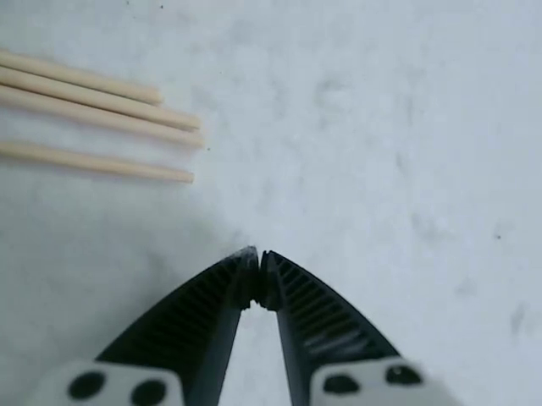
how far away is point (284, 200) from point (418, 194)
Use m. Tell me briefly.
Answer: Roughly 0.067 metres.
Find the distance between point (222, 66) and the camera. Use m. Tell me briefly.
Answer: I'd say 0.152 metres.
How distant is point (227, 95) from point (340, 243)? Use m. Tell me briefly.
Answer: About 0.076 metres.
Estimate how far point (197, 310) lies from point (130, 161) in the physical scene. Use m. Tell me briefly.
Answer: Approximately 0.064 metres.
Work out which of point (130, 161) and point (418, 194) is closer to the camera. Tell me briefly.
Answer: Looks like point (130, 161).
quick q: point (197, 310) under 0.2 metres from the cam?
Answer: Yes
